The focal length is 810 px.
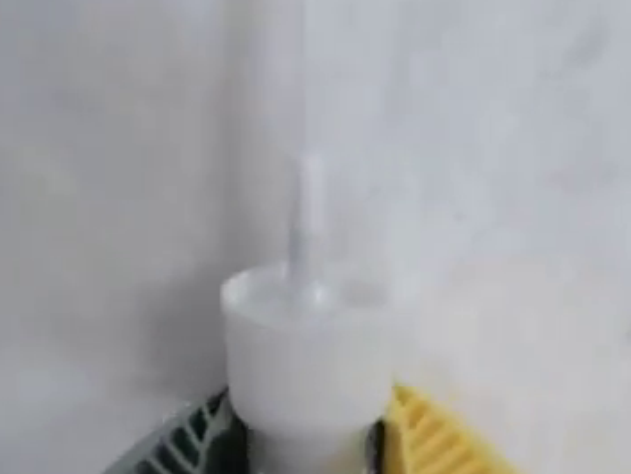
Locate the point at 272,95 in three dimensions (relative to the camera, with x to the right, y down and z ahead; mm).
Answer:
(-6, -21, 120)

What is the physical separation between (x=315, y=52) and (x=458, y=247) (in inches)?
1.41

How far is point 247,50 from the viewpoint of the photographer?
4.70 inches

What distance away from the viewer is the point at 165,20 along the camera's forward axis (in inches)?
4.69

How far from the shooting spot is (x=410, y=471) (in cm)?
10.9

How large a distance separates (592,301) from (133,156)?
73 mm

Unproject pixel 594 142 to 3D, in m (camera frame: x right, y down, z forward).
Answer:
(0.041, -0.014, 0.119)

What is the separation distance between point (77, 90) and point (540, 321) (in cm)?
7.8

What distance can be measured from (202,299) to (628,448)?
0.072m

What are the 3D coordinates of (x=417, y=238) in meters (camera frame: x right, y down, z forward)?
(0.016, 0.000, 0.123)

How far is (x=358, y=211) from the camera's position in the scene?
0.123m

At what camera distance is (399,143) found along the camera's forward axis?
0.120 metres

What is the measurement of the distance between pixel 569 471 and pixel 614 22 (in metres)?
0.070

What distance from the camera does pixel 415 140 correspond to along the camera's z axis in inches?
4.73

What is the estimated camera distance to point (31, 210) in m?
0.125

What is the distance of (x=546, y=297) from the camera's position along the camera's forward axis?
12.3 centimetres

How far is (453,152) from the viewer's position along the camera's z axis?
0.394 ft
